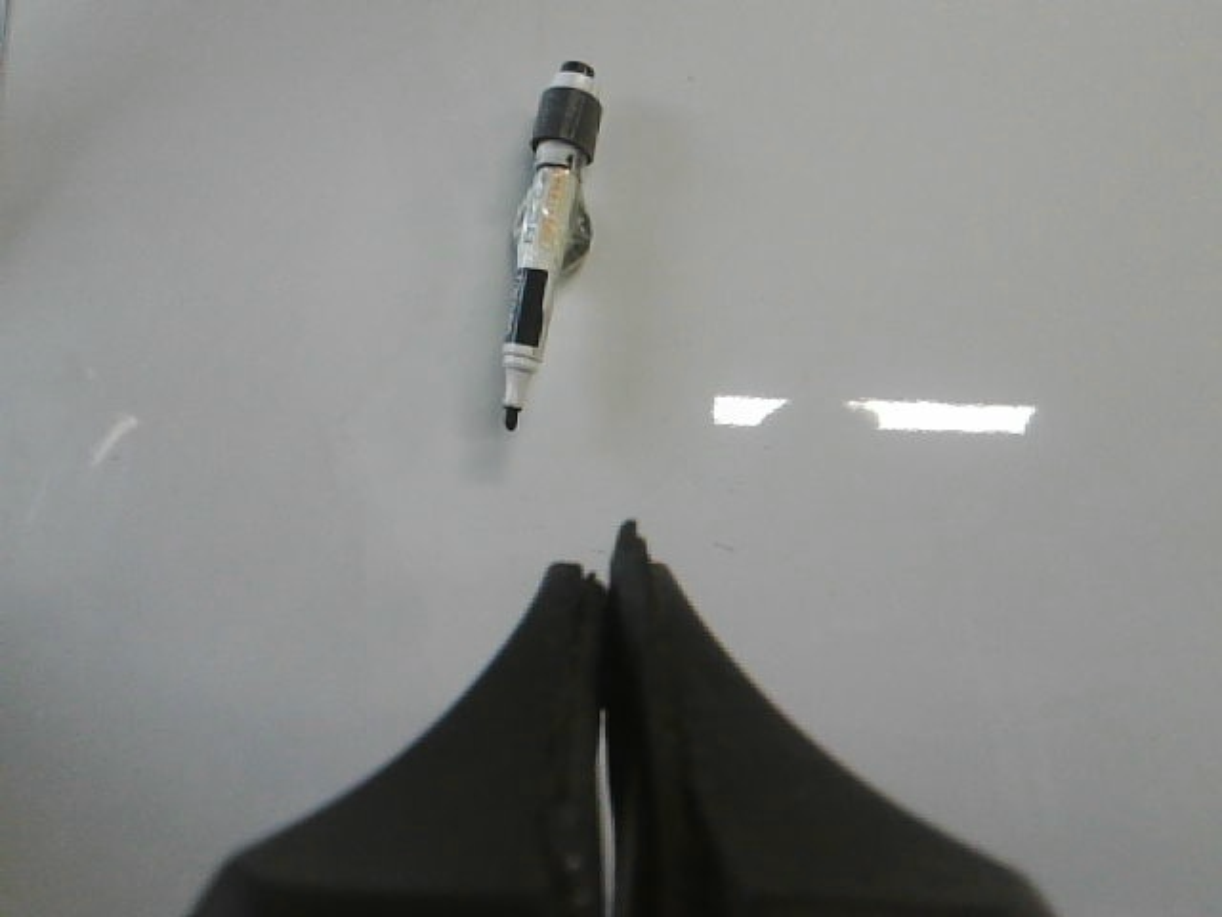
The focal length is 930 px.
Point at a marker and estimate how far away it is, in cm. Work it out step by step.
Pixel: (545, 237)
Opposite edges: (540, 362), (567, 61)
Size in pixels = sqrt((567 - 540)**2 + (362 - 61)**2) = 302 px
Actual size ~ 11.2 cm
Depth = focal length * actual size / size in pixels = 930 * 11.2 / 302 = 34.5 cm
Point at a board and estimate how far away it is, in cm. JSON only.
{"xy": [955, 191], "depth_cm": 36.0}
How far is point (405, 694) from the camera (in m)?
0.355
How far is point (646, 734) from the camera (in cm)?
8.6
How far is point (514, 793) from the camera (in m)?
0.068
